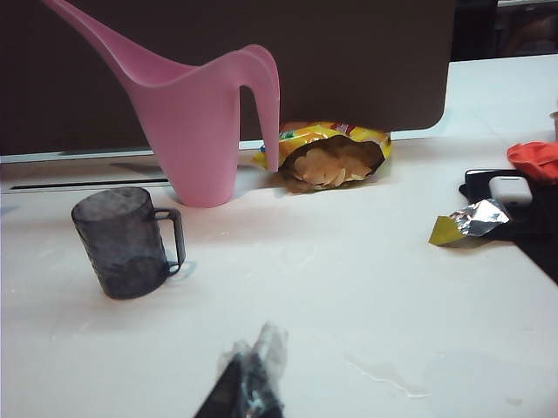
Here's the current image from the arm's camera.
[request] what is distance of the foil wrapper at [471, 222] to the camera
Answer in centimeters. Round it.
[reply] 45 cm
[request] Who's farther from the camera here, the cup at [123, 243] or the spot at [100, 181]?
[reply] the spot at [100, 181]
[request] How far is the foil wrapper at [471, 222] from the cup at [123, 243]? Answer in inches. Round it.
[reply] 15 in
